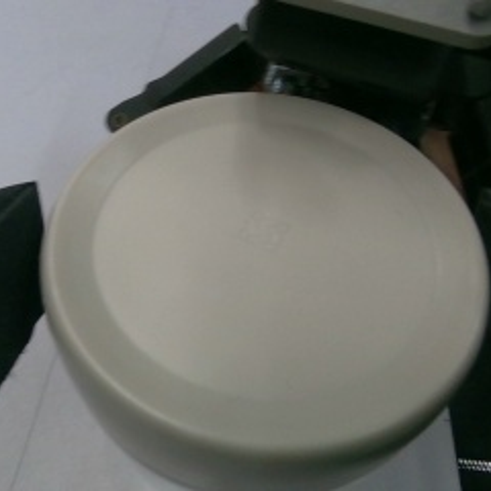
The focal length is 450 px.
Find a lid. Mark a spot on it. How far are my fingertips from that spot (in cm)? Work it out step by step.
Where the fingertips would meet: at (248, 226), depth: about 10.8 cm
Lid: at (260, 254), depth: about 7.7 cm
Forward = object depth - fingertip depth = 7.7 - 10.8 = -3.1 cm
Right of the fingertips: about 0.1 cm
Down from the fingertips: about 0.6 cm
Distance = sqrt(forward^2 + right^2 + down^2) = sqrt((-3.1)^2 + 0.1^2 + 0.6^2) = 3.2 cm
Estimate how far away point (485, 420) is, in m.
0.220
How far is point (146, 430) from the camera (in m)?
0.062
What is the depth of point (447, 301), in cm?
7.2
